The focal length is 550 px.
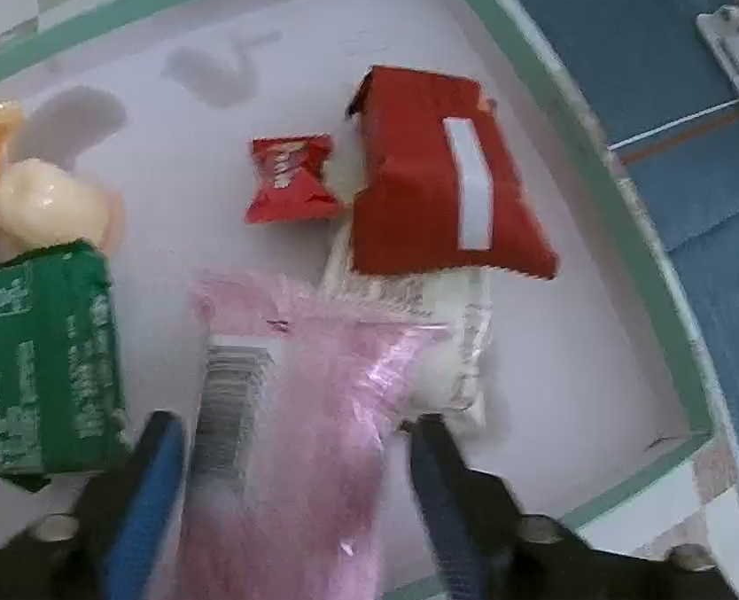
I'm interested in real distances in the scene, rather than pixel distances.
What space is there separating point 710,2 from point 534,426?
0.266m

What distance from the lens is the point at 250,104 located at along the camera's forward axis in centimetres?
19.7

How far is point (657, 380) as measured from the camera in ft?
0.568

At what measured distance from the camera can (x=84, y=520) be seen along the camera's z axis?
0.066 meters

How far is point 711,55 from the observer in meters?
0.225

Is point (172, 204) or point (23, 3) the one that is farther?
point (23, 3)

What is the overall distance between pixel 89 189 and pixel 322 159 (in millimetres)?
82

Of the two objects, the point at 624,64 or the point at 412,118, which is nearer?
the point at 412,118

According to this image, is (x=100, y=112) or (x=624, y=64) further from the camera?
(x=624, y=64)

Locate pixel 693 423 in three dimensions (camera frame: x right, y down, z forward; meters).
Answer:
(0.111, 0.041, 0.158)

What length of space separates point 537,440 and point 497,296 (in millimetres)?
50

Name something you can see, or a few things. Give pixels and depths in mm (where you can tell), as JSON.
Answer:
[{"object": "green-rimmed white tray", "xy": [627, 224], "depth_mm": 169}, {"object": "small red candy", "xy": [291, 180], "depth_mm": 167}, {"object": "pale round snack", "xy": [47, 198], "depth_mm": 146}, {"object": "green pack", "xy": [51, 366], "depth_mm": 141}, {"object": "pink bag", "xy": [291, 490]}]

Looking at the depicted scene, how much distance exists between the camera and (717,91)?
8.62 inches

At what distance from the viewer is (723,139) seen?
0.694 feet

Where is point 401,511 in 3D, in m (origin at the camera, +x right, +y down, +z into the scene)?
(0.012, 0.066, 0.163)

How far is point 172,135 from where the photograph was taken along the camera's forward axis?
7.57 inches

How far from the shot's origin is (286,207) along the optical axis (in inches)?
6.49

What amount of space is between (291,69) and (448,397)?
5.48 inches
